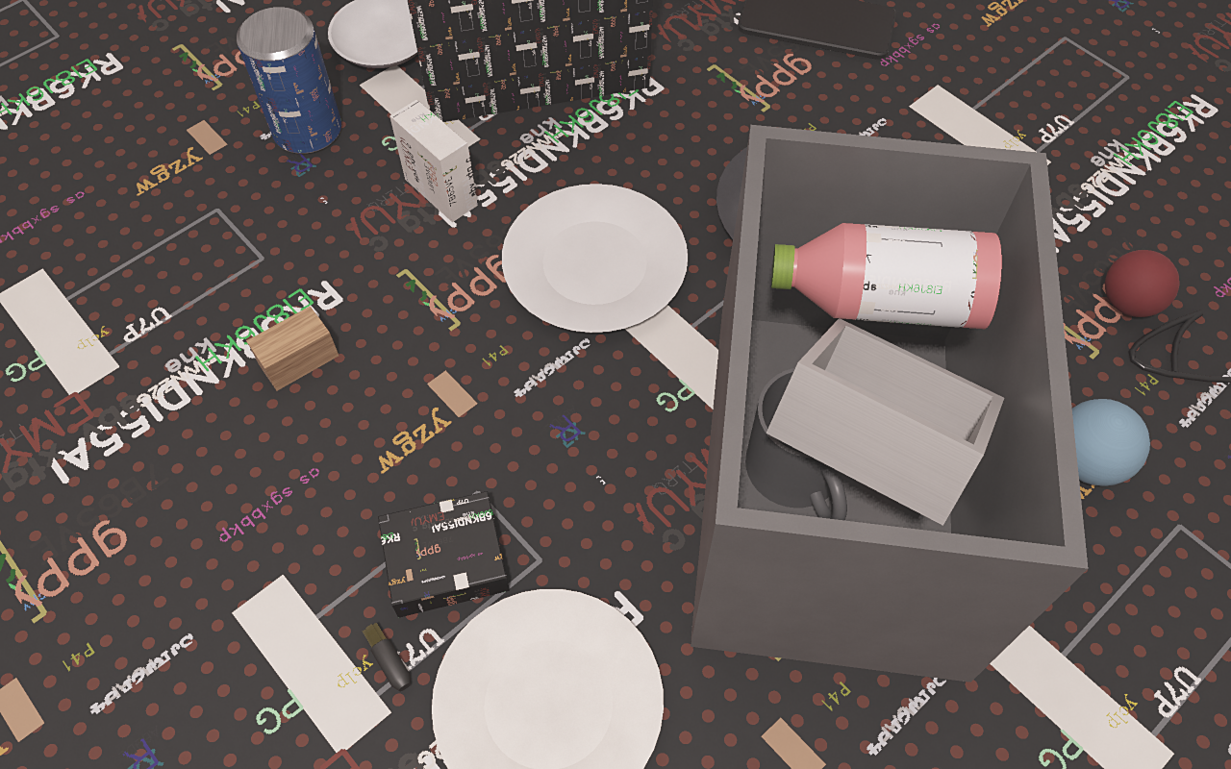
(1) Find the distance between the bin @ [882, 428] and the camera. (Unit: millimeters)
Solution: 643mm
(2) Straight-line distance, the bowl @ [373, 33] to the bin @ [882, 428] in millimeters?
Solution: 722mm
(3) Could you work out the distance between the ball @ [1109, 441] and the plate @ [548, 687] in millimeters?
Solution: 447mm
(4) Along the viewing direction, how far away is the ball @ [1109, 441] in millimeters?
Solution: 796mm
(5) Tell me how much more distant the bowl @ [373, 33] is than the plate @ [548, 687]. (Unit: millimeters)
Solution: 341mm
